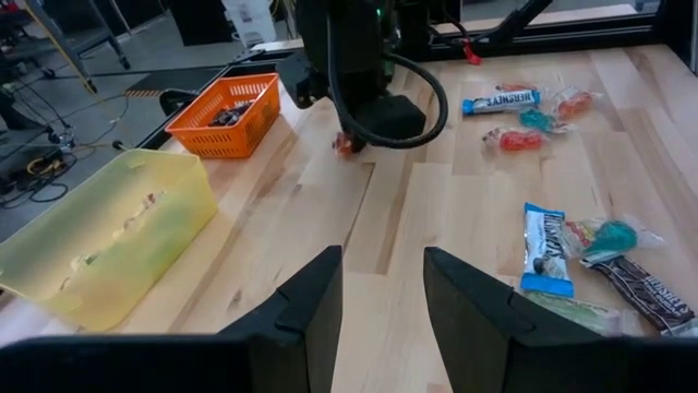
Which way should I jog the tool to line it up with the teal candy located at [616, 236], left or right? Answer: right
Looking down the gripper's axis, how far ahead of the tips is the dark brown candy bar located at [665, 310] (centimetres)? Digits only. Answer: 9.4
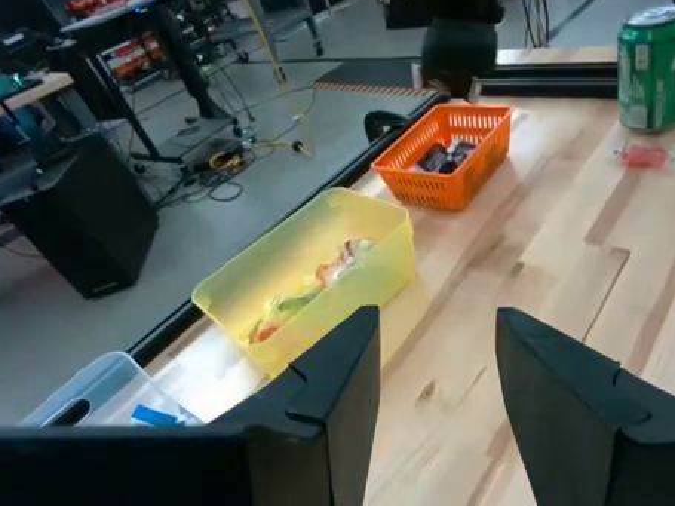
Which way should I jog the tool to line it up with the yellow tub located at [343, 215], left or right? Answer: left
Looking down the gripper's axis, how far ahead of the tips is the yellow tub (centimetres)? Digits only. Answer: 39.9
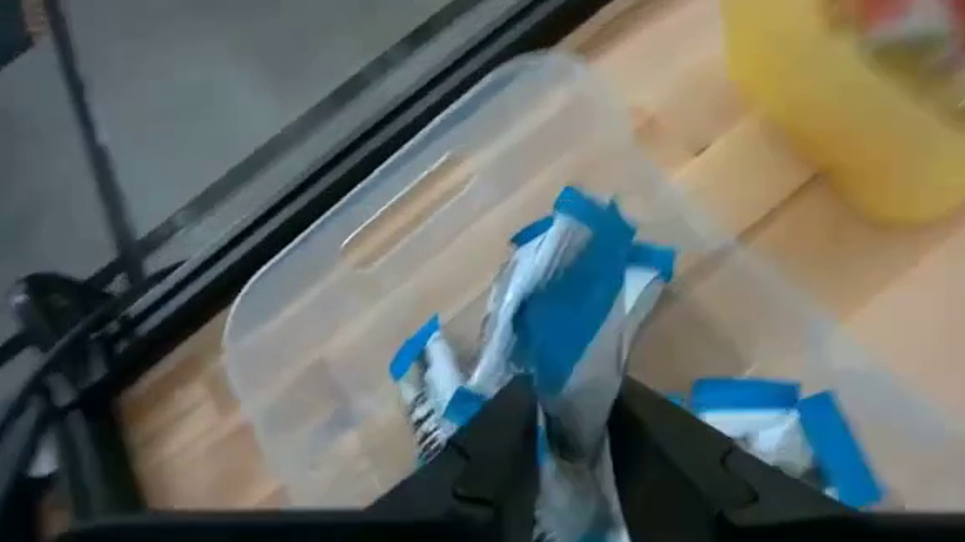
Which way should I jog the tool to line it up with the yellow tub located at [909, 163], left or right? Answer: right
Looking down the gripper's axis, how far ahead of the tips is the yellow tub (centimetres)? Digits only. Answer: 6.9
